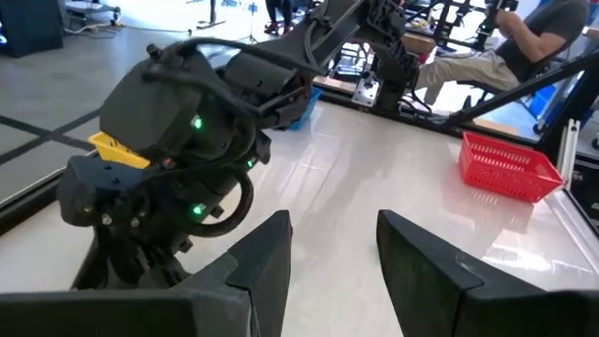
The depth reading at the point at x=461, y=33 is 2185 millimeters.
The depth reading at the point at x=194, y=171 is 218 millimeters.
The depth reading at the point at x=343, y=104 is 795 millimeters.
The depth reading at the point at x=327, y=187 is 511 millimeters.
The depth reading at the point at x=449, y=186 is 578 millimeters.
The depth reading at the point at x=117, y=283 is 234 millimeters.
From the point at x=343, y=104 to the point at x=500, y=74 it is 1689 millimeters.
